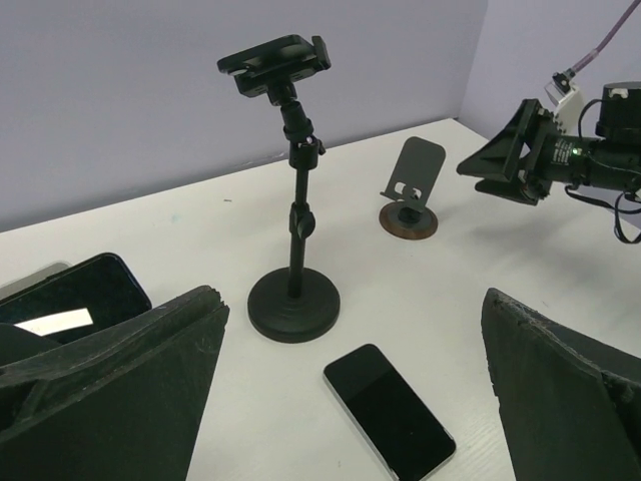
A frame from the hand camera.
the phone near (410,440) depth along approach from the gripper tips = 3.6 cm
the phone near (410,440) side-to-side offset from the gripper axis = right by 4.8 cm
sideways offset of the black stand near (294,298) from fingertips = left by 8.1 cm
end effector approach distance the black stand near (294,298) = 19.8 cm
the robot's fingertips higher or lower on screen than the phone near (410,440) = higher
